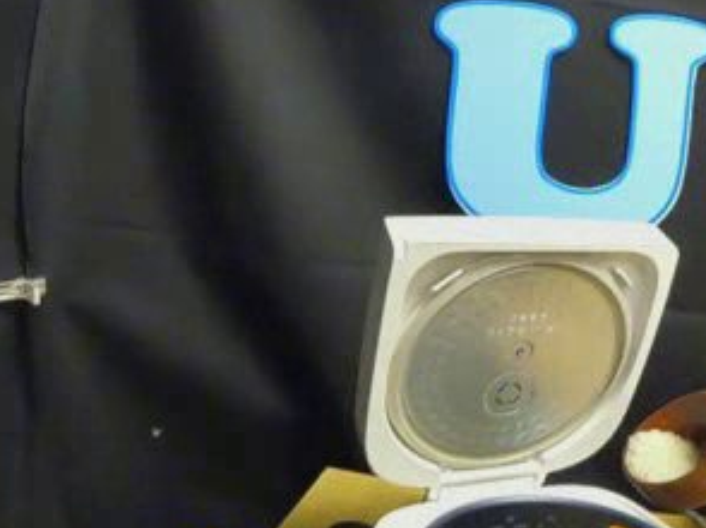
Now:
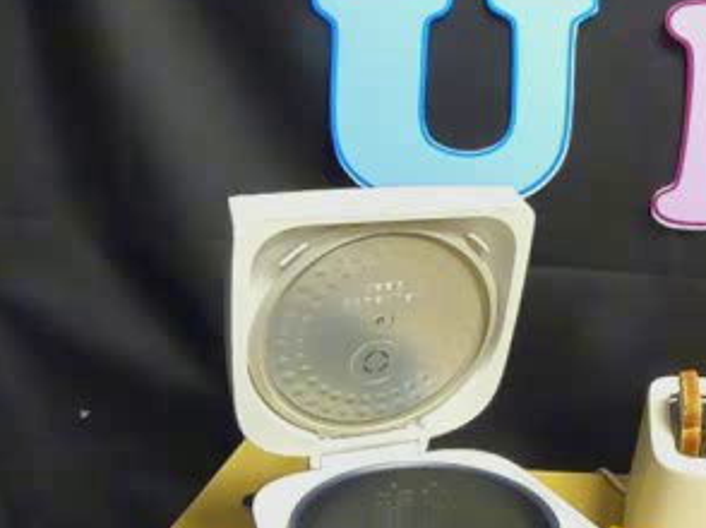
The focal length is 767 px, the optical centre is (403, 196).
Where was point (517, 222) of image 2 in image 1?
[662, 259]
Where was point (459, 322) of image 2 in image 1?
[593, 358]
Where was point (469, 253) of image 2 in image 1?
[613, 288]
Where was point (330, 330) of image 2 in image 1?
[469, 359]
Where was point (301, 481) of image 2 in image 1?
[422, 512]
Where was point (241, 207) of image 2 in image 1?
[399, 228]
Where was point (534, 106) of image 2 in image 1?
[650, 146]
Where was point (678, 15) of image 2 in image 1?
out of view
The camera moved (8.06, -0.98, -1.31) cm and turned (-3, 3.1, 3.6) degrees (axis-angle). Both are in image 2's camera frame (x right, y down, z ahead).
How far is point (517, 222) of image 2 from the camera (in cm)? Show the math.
Match in image 1: (662, 259)
Lens distortion: too large to triangulate
Depth by eye ≈ 58.1 cm
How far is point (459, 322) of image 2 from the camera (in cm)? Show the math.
Match in image 1: (593, 358)
Lens distortion: too large to triangulate
Depth by eye ≈ 60.6 cm
